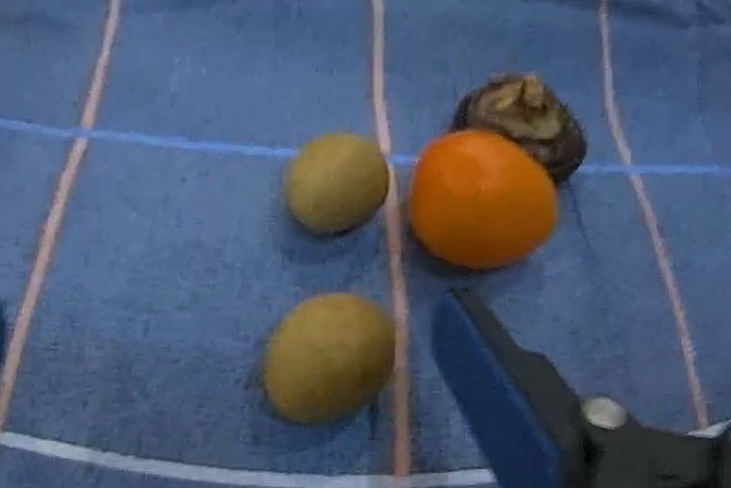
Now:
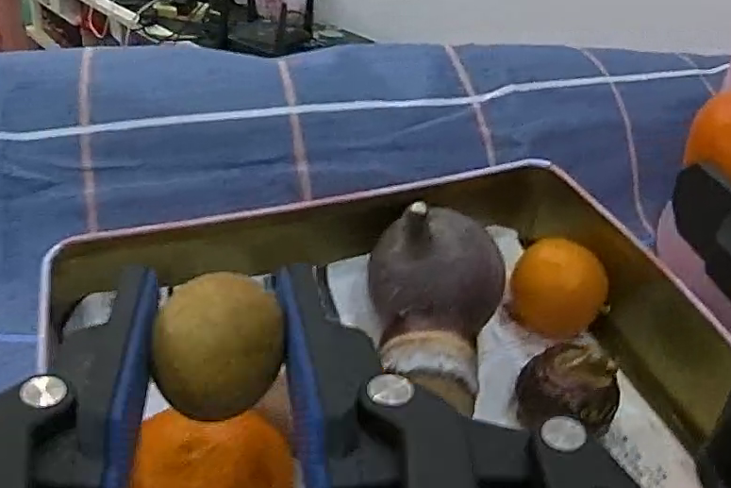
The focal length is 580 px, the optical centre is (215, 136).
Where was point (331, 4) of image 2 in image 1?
out of view
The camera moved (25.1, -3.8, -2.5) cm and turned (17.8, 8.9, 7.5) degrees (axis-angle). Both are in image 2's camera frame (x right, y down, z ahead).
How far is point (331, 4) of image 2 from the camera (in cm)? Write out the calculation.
Match in image 1: out of view, so can't triangulate
Depth ≈ 142.6 cm
